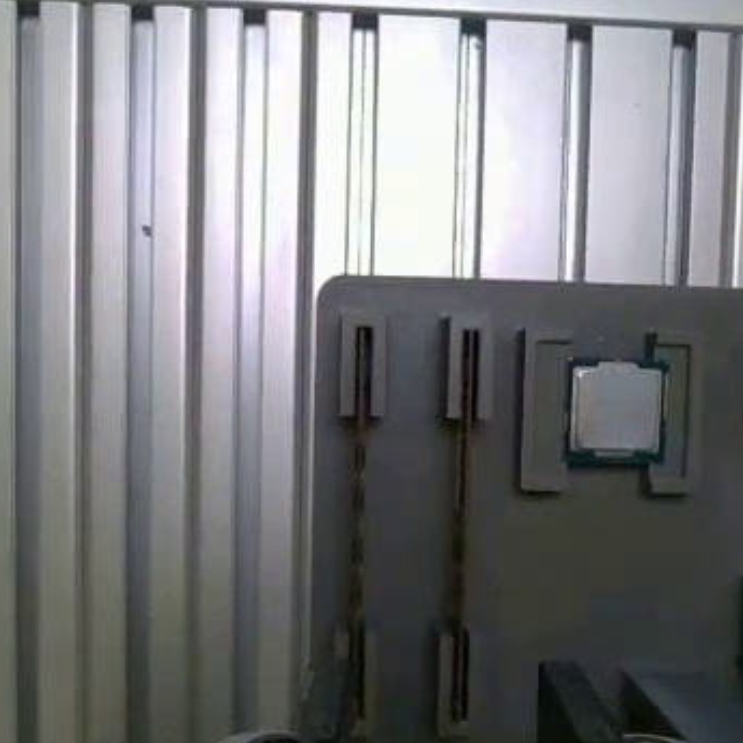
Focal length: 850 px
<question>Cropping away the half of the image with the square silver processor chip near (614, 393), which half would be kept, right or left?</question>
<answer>left</answer>
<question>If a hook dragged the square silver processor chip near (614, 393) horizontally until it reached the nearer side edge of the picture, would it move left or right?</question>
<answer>right</answer>
